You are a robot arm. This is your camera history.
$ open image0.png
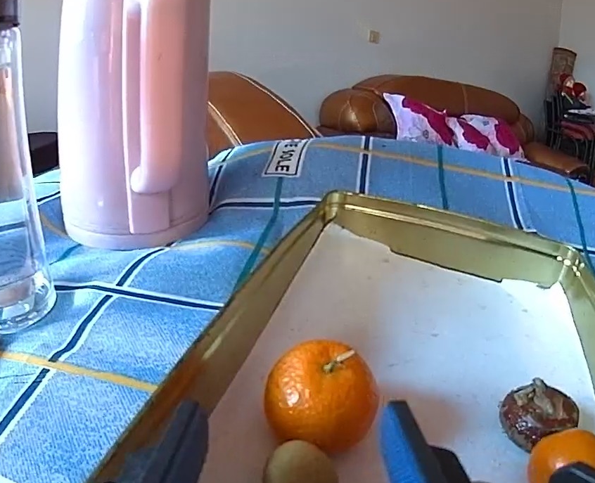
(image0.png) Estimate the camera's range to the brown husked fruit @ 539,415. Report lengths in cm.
roughly 15.5 centimeters
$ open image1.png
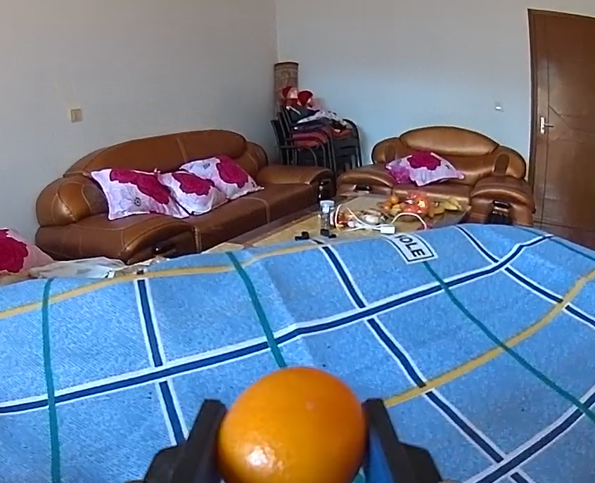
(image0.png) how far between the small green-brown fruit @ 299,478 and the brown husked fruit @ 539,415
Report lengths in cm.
roughly 11.0 centimeters
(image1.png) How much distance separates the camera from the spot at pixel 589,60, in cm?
roughly 307.6 centimeters
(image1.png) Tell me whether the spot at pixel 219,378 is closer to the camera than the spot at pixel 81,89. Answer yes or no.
yes
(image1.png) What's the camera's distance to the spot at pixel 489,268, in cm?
roughly 36.6 centimeters
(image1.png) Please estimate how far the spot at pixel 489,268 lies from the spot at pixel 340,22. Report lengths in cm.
roughly 426.7 centimeters
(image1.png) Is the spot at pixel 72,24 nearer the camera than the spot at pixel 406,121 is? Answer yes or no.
yes
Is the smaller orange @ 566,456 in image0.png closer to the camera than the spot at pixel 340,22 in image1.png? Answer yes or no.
yes
